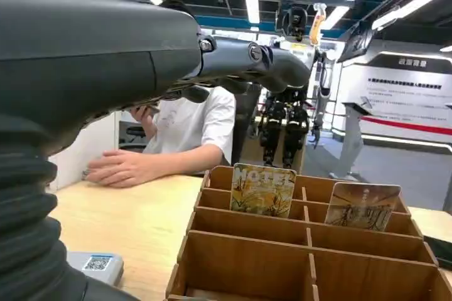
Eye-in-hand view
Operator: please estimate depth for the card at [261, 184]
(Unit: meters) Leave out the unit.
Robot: 0.24
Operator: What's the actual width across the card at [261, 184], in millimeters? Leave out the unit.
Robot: 54
